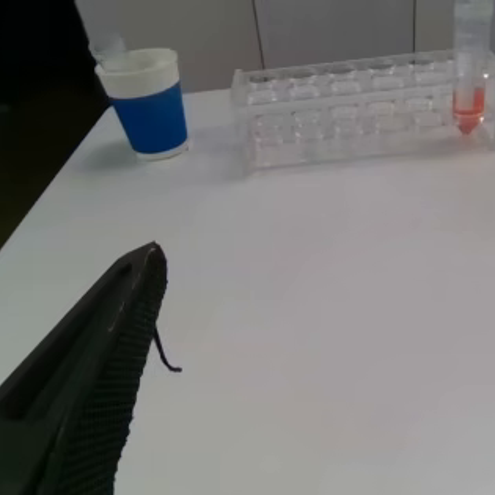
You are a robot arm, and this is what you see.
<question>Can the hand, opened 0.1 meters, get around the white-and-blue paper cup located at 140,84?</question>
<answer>yes</answer>
